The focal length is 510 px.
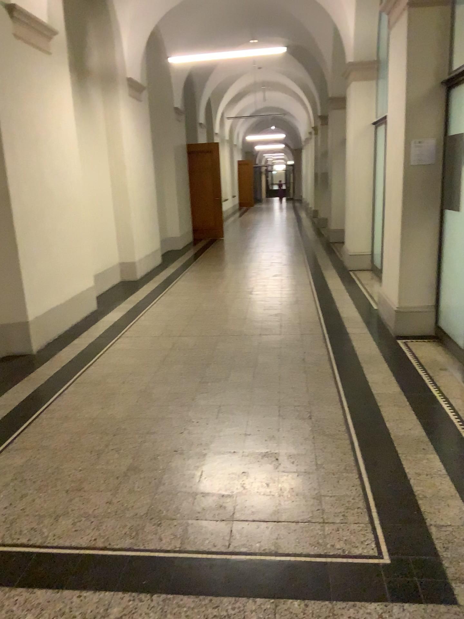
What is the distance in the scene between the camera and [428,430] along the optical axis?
3010mm

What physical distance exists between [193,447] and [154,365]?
57.6 inches

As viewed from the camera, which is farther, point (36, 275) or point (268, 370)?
point (36, 275)

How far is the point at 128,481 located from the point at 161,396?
3.48 feet

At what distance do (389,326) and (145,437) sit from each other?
277cm

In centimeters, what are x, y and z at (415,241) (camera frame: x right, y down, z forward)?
(165, -59, 463)

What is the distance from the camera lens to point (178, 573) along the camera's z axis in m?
2.00

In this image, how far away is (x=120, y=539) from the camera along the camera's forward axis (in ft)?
7.24

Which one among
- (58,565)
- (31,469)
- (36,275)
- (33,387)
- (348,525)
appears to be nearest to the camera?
(58,565)

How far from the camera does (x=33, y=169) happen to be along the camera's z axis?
4.80m

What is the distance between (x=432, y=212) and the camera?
4.59m

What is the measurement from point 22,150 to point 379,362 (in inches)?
141

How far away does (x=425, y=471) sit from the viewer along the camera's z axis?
8.55 feet

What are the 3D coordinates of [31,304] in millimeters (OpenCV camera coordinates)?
(-1871, -28, 4777)

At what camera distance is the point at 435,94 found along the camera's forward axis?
4.35 m

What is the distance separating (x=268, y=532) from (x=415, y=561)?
0.60 meters

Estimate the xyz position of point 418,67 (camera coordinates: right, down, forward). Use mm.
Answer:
(1546, -2003, 4297)

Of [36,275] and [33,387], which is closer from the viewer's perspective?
[33,387]

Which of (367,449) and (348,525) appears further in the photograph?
(367,449)

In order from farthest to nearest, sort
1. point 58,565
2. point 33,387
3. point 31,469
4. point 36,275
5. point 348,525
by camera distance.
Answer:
point 36,275, point 33,387, point 31,469, point 348,525, point 58,565

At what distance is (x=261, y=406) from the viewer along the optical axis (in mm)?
3451

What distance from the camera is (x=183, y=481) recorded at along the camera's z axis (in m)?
2.62

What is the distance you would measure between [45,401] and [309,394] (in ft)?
6.15
